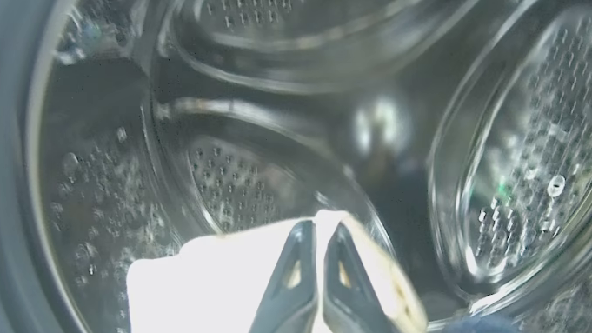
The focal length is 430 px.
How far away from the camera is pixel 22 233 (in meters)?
0.193

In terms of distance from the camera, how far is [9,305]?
0.187 meters

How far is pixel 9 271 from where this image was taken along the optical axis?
189mm

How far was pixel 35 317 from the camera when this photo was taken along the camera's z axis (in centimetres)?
20.0
